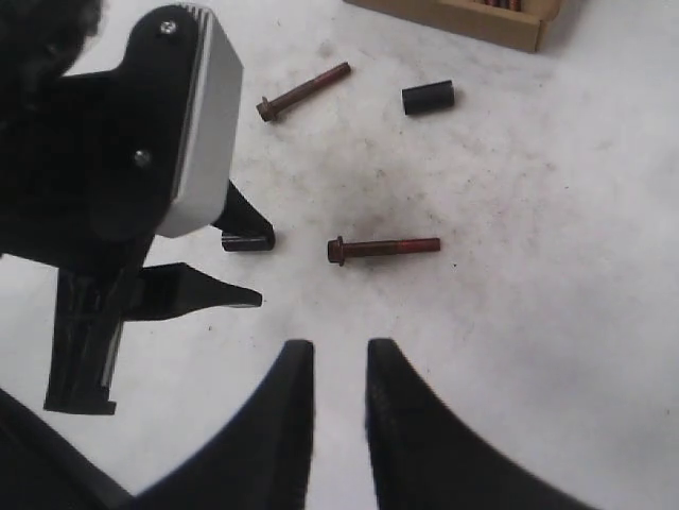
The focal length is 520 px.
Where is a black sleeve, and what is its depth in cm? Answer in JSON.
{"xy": [427, 98], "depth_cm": 34.6}
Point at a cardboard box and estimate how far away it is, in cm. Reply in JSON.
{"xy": [467, 16], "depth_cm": 33.6}
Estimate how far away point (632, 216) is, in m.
0.313
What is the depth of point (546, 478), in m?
0.298
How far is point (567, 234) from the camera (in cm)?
32.1
